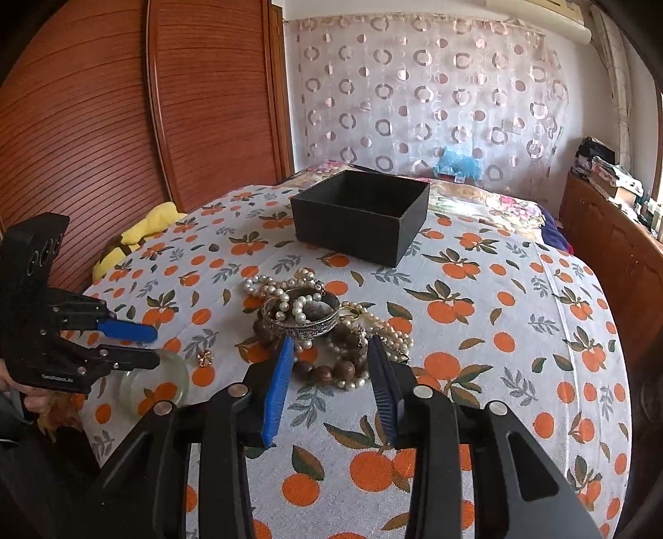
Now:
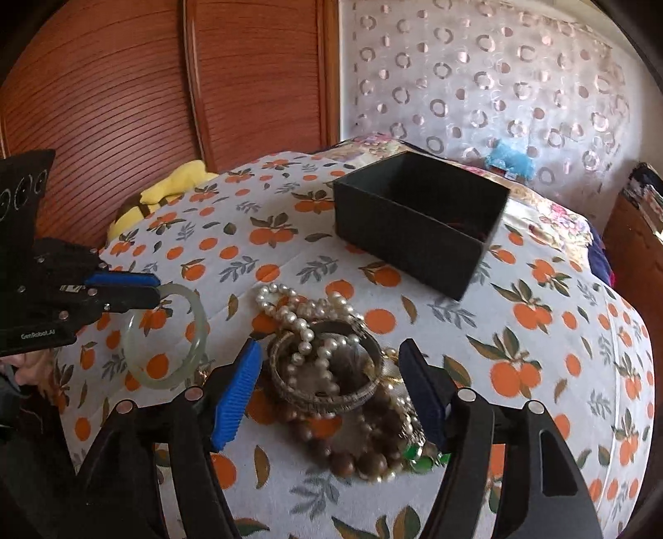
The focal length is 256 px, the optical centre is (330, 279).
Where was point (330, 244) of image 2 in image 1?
[293, 247]
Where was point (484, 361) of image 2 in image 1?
[420, 302]
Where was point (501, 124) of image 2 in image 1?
[445, 132]
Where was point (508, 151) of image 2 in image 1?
[454, 157]
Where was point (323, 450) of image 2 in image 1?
[307, 368]
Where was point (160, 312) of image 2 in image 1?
[168, 311]
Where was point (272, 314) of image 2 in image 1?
[258, 294]
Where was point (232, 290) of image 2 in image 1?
[224, 286]
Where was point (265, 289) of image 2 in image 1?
[250, 281]
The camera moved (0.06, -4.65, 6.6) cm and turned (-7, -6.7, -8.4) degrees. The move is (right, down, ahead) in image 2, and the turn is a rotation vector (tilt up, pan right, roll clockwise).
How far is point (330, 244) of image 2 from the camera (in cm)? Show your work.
Same point in image 1: (293, 247)
Lens distortion: small
Without the rotation = (293, 247) rotated by (7, 6.7, 8.4) degrees = (330, 212)
Parallax in y = 212 − 244 = -32 px
Pixels from centre = 212 − 279 = -67 px
Depth = (focal length × move down − pixels from centre × move ahead) / parallax = (256 × (-4.65) − (-67) × 6.6) / (-32) = (-1190.4 − (-442.2)) / (-32) = -748.2 / (-32) = 23.4 cm
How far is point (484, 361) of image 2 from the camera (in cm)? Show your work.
Same point in image 1: (420, 302)
Lens distortion: too large to triangulate
Depth ≈ 14.2 cm
